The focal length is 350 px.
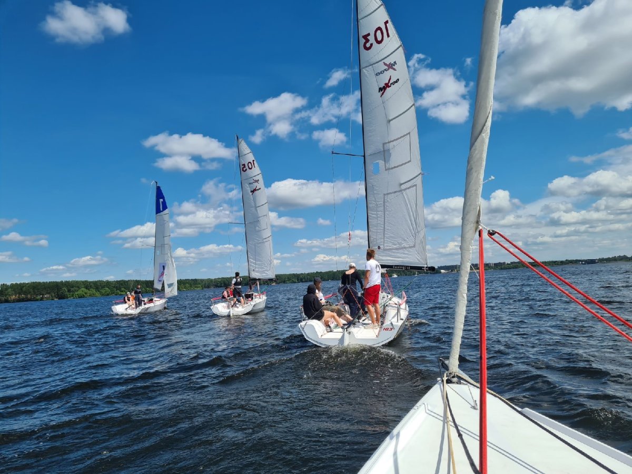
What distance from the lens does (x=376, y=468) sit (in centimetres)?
281

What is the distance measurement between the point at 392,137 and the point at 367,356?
7347 millimetres

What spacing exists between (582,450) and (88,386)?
10.7 m

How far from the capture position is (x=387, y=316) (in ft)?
38.3

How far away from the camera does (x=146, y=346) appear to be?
15031mm

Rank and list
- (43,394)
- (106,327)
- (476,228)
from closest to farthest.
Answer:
1. (476,228)
2. (43,394)
3. (106,327)

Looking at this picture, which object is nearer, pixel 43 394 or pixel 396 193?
pixel 43 394

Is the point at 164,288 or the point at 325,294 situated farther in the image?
the point at 325,294

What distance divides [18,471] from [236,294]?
65.1 ft

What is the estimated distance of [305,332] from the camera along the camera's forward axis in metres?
10.7

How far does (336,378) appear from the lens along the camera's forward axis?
810 cm

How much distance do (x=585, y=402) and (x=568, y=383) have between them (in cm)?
122

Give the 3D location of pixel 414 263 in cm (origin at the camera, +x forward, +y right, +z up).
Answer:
(1245, 347, -92)

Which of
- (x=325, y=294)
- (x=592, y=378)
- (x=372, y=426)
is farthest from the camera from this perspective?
(x=325, y=294)

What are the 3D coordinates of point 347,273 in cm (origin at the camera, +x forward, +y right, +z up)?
(1238, 110, -126)

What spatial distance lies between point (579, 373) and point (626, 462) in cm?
611

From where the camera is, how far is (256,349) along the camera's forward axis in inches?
482

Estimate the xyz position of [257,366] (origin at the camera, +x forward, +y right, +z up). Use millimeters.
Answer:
(9789, -1624, -3591)

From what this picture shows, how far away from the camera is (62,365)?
40.6 ft

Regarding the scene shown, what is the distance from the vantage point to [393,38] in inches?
474

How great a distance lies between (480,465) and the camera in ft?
8.07

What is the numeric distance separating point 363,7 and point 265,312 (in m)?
20.5
